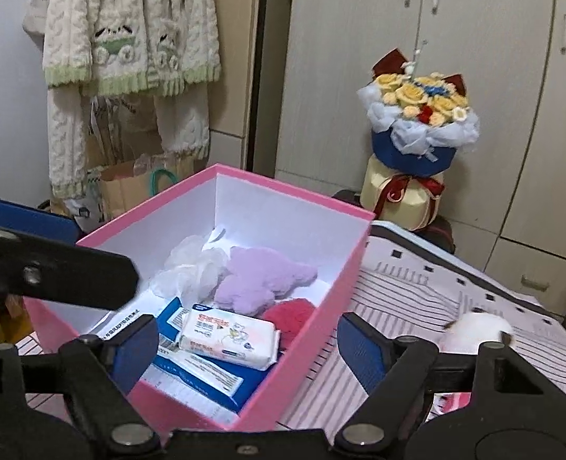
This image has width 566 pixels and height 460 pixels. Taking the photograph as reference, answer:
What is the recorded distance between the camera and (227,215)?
50.3 centimetres

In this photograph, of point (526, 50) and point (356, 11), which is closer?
point (526, 50)

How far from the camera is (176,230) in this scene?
44.0cm

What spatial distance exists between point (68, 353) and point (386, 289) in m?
0.451

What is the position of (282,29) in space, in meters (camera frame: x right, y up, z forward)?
(0.010, 0.690, 1.230)

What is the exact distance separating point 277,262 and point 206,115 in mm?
1024

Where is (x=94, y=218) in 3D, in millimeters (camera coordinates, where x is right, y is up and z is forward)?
(-681, 43, 1310)

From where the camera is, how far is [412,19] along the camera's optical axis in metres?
0.866

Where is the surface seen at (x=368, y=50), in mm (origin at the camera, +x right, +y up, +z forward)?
(234, 474, 948)

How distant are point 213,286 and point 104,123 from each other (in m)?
1.366

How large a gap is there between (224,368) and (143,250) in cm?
15.7

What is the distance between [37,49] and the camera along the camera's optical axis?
1.225m

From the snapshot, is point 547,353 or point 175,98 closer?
point 547,353

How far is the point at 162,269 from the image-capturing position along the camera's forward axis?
0.435 m

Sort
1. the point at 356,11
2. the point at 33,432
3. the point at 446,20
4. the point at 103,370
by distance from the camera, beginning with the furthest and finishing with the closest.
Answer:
the point at 356,11, the point at 446,20, the point at 103,370, the point at 33,432

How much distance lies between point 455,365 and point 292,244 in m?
0.383

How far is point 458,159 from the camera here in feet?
3.205

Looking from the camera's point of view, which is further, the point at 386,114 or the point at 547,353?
the point at 386,114

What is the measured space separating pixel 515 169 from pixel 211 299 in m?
0.902

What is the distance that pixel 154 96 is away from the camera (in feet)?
3.990

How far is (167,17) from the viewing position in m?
1.005

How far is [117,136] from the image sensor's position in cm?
152.1

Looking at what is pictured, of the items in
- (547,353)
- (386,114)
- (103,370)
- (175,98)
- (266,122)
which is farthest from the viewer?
(266,122)
